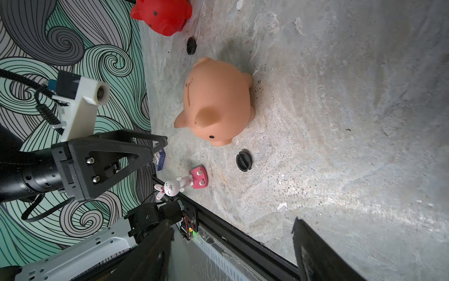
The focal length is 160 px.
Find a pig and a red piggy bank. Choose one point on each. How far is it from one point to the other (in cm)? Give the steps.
Pig: at (219, 111), depth ≈ 21.1 cm
Red piggy bank: at (166, 15), depth ≈ 33.1 cm
Difference across the image ≈ 24.0 cm
Depth difference = 33.1 - 21.1 = 12.0 cm
Total distance = √(difference across the image² + depth difference²) = √(24.0² + 12.0²) = 26.8 cm
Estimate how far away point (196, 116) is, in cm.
21.2
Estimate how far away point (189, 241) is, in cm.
49.3
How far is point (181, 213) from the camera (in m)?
0.492
